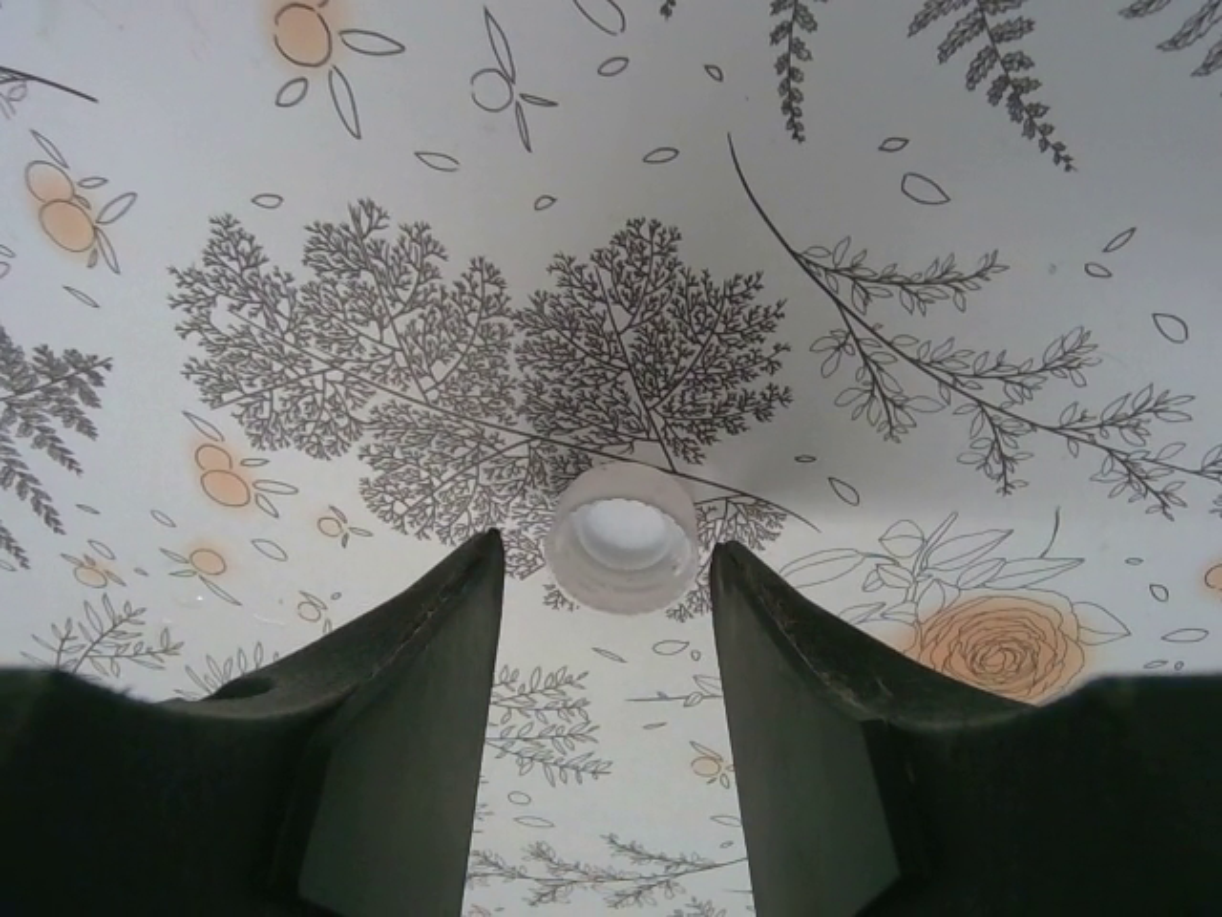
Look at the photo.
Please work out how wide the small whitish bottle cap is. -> The width of the small whitish bottle cap is 3.0 centimetres.
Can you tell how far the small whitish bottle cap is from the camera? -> The small whitish bottle cap appears at a camera distance of 15.4 centimetres.
